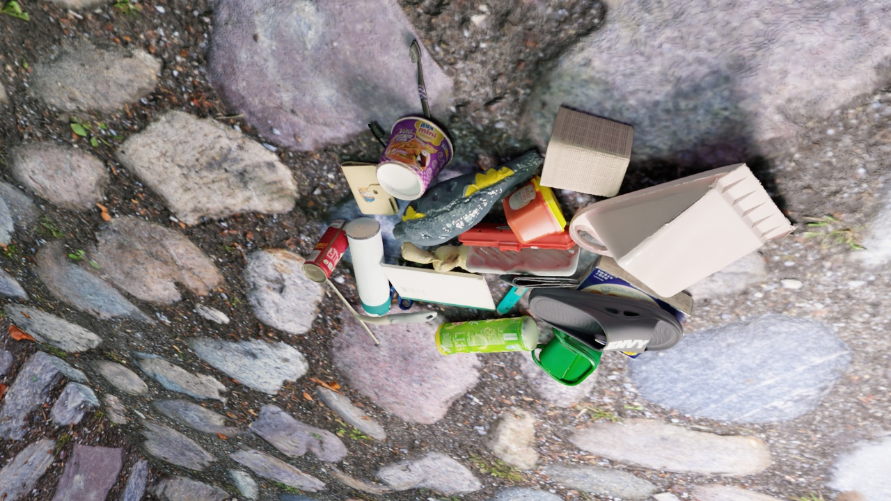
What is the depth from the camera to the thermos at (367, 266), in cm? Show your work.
Edges: (360, 217), (380, 315)
Real size across the view ≈ 20.3 cm
Size in the image = √((380 − 360)² + (315 − 217)²) = 100 px
Focal length ≈ 640 px
Depth = focal length × real size ÷ size in the image = 640 × 20.3 ÷ 100 = 129.9 cm
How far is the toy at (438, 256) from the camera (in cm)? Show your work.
Edges: (401, 255), (467, 258)
Real size across the view ≈ 12.2 cm
Size in the image = √((467 − 401)² + (258 − 255)²) = 66 px
Depth = focal length × real size ÷ size in the image = 640 × 12.2 ÷ 66 = 118.3 cm
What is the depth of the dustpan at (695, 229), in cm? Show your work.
Edges: (590, 251), (747, 166)
Real size across the view ≈ 26.3 cm
Size in the image = √((747 − 590)² + (251 − 166)²) = 179 px
Depth = focal length × real size ÷ size in the image = 640 × 26.3 ÷ 179 = 94.0 cm
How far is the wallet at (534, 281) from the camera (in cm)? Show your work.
Edges: (500, 280), (579, 283)
Real size across the view ≈ 13.9 cm
Size in the image = √((579 − 500)² + (283 − 280)²) = 79 px
Depth = focal length × real size ÷ size in the image = 640 × 13.9 ÷ 79 = 112.6 cm
